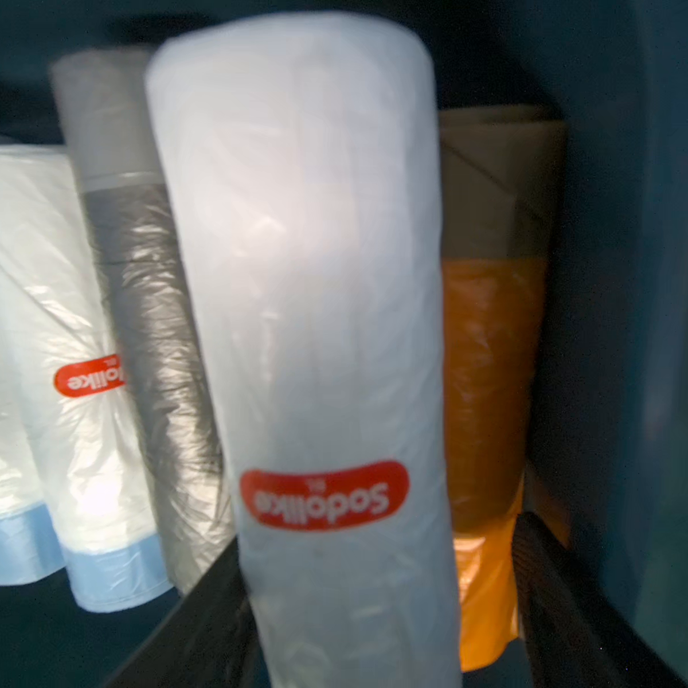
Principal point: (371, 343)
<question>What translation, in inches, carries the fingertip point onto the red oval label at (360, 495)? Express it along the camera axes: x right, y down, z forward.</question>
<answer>(-0.3, -1.0, -1.3)</answer>
